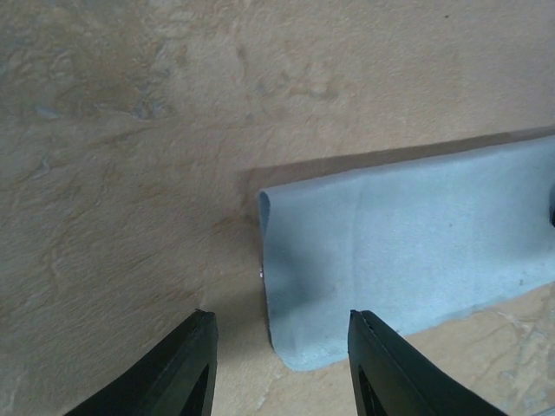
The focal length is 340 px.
Distance from the end of the fingers to the cloth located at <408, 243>, please. [m] -> 0.054
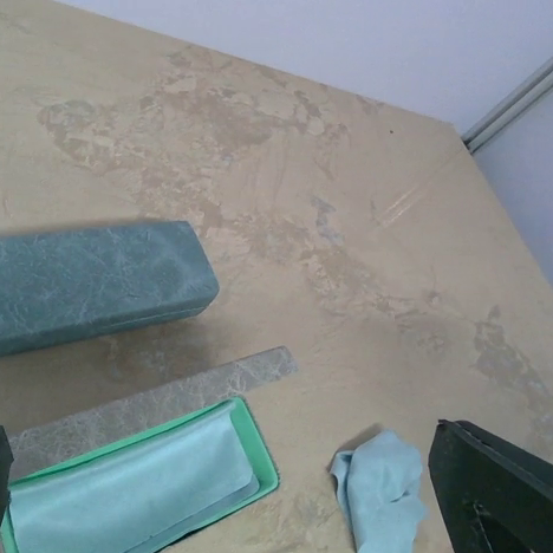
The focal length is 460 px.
Distance from the end of the fingers to the open green-lined case located at <136, 485>, please. [m] -> 0.198
